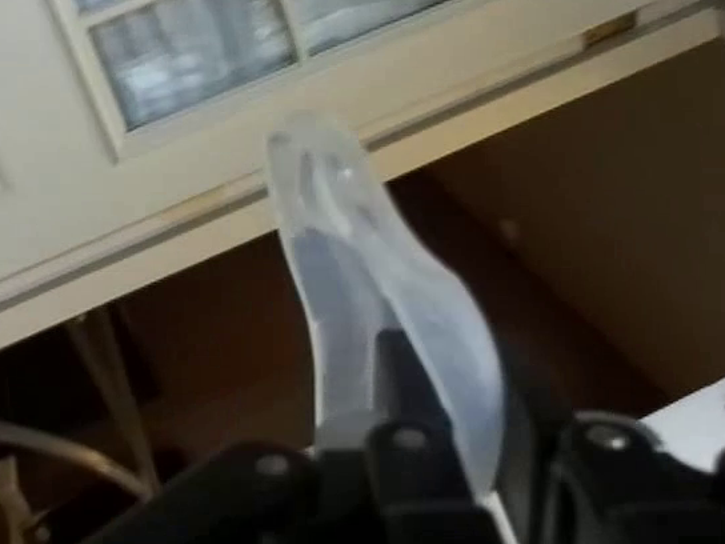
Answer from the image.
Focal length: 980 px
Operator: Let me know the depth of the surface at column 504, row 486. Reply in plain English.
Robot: From the viewpoint of this photo, the surface at column 504, row 486 is 0.15 m away.
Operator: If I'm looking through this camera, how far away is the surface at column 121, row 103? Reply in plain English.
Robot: In this image, the depth of the surface at column 121, row 103 is roughly 1.48 m.
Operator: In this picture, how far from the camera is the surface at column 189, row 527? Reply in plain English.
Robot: The camera is separated from the surface at column 189, row 527 by 0.11 m.
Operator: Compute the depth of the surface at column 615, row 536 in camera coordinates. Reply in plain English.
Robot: The surface at column 615, row 536 has a depth from the camera of 0.11 m.
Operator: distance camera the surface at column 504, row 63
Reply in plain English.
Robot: From the viewpoint of this photo, the surface at column 504, row 63 is 1.69 m away.
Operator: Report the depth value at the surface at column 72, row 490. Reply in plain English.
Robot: The estimated depth of the surface at column 72, row 490 from the camera is 4.00 m.
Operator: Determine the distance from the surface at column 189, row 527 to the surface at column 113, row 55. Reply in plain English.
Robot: As the crow flies, the surface at column 189, row 527 to the surface at column 113, row 55 is 1.43 m.
